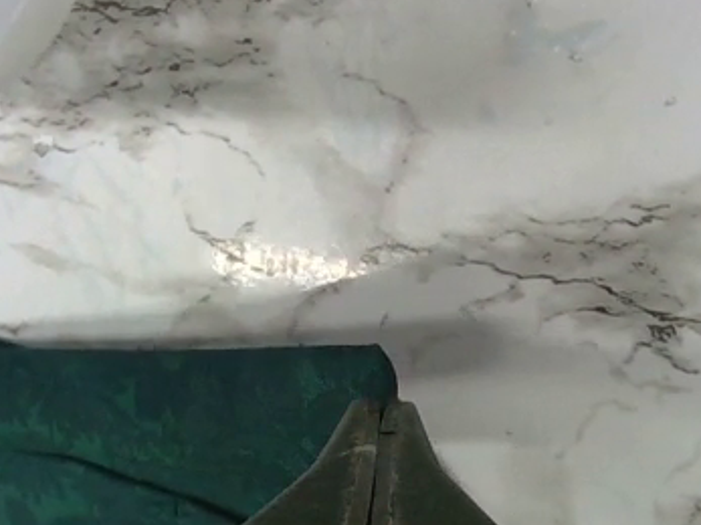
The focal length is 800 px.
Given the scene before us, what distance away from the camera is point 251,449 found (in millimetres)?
221

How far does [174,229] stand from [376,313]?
6.0cm

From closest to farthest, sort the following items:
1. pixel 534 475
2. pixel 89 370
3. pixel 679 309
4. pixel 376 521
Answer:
pixel 376 521 → pixel 679 309 → pixel 534 475 → pixel 89 370

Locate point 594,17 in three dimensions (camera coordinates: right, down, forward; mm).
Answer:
(49, -49, 159)

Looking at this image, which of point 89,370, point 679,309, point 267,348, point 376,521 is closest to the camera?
point 376,521

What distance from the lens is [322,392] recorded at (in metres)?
0.207

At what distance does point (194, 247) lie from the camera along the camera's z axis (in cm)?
21.5

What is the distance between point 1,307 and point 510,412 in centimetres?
16.0

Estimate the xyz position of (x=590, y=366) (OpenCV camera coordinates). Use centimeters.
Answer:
(5.5, 2.4, 17.7)

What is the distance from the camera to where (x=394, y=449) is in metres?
0.114

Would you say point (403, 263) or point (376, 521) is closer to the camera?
point (376, 521)

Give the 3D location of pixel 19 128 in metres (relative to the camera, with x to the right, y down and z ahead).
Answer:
(-0.091, -0.037, 0.230)

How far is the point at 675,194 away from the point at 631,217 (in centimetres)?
1.0

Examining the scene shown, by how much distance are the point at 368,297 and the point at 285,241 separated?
2.6cm

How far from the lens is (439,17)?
6.79 inches

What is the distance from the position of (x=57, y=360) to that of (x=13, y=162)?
59 millimetres

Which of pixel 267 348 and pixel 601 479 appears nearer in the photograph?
pixel 601 479

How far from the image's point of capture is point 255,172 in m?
0.201

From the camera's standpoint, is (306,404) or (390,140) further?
(306,404)

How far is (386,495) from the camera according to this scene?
3.74 inches

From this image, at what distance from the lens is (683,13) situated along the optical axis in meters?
0.152

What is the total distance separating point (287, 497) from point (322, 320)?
0.109 metres

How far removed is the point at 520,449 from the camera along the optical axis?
19.0cm
